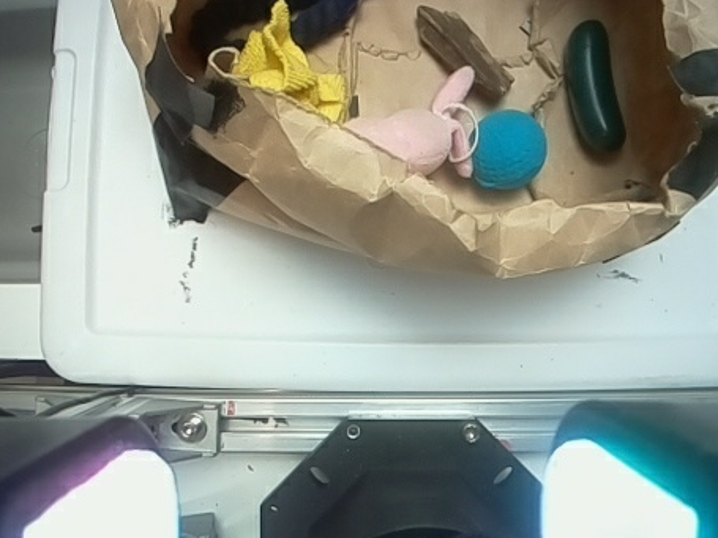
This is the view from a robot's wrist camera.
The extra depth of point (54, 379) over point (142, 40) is 9.5 cm.
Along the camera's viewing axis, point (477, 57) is 28.2 cm out.
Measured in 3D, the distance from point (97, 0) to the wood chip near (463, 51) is 21.2 cm.
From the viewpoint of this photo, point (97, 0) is 28.7 cm away.
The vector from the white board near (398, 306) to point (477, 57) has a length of 14.2 cm.
